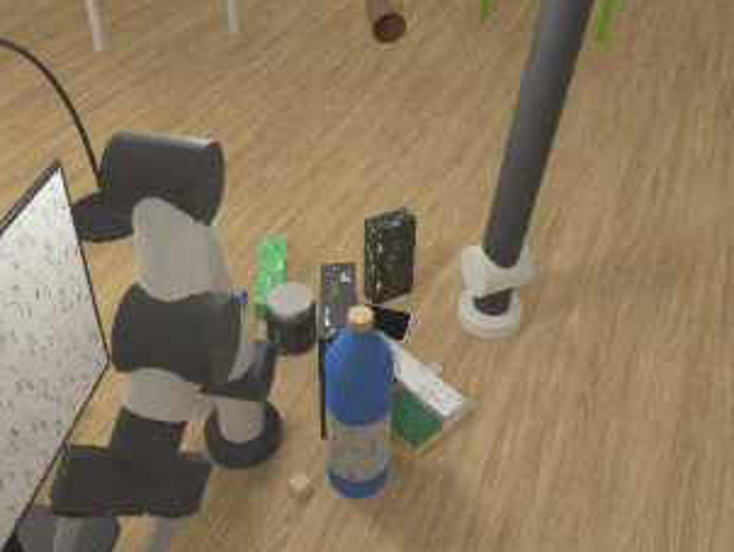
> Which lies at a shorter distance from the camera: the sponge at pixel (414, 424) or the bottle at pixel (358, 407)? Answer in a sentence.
Comparing the sponge at pixel (414, 424) with the bottle at pixel (358, 407), the nearer to the camera is the bottle.
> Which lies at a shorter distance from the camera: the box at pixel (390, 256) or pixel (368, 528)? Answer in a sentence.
Comparing the box at pixel (390, 256) with pixel (368, 528), the nearer to the camera is pixel (368, 528).
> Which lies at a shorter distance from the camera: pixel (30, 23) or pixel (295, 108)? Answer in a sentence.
Comparing pixel (30, 23) with pixel (295, 108), the nearer to the camera is pixel (295, 108).
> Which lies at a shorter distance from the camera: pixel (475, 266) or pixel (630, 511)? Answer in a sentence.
Comparing pixel (475, 266) with pixel (630, 511), the nearer to the camera is pixel (630, 511).
